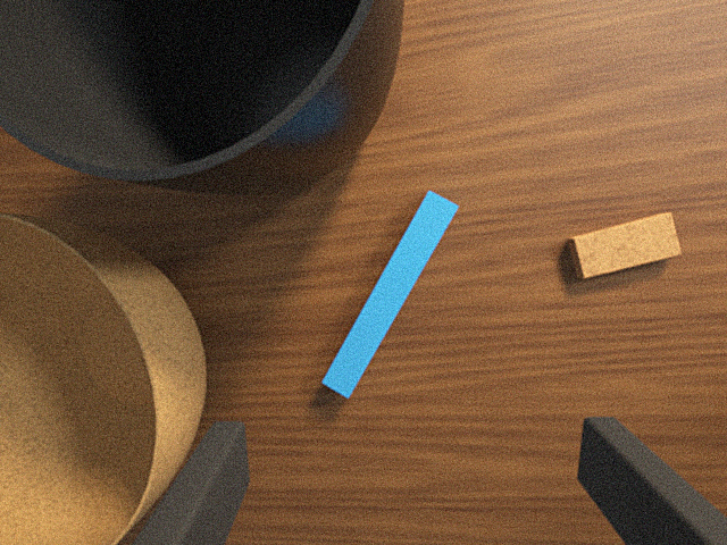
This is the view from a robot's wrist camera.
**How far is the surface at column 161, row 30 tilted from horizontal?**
76°

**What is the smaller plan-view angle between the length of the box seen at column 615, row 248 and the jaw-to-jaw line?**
15°

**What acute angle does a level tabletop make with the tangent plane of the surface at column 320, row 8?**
0°

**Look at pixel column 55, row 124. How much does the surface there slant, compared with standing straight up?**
2°

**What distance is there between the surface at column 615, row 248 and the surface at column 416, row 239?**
12.8 centimetres

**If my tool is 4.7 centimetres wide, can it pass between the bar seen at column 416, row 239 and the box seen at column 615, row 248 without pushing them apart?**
yes

